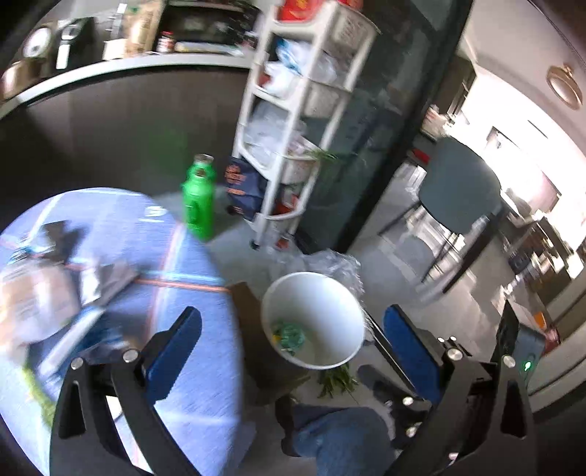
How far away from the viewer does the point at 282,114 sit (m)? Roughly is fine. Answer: I'd say 0.79 metres.
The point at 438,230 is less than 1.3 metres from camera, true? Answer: no
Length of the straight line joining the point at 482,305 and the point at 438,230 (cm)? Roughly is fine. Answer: I get 95 centimetres.
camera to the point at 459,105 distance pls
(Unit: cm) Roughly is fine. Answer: Looks like 236 centimetres.
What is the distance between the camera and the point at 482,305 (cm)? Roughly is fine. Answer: About 140 centimetres.
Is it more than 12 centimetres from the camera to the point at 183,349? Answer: no
